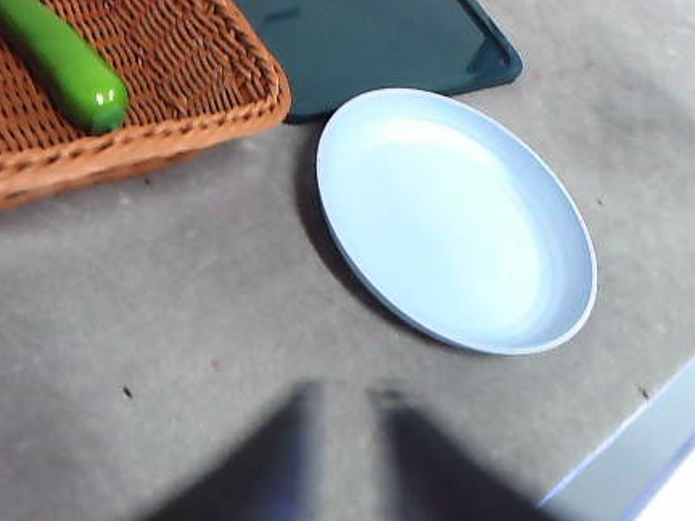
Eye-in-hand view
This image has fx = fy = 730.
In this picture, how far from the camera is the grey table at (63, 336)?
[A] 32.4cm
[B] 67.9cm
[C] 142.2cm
A
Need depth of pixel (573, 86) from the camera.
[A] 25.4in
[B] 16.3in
A
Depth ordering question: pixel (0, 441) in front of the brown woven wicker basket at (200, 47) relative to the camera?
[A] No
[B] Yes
B
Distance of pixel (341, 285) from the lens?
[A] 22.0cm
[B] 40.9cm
B
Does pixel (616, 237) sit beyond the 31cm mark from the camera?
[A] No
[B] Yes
B
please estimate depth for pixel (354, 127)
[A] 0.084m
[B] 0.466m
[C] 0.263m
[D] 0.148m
B
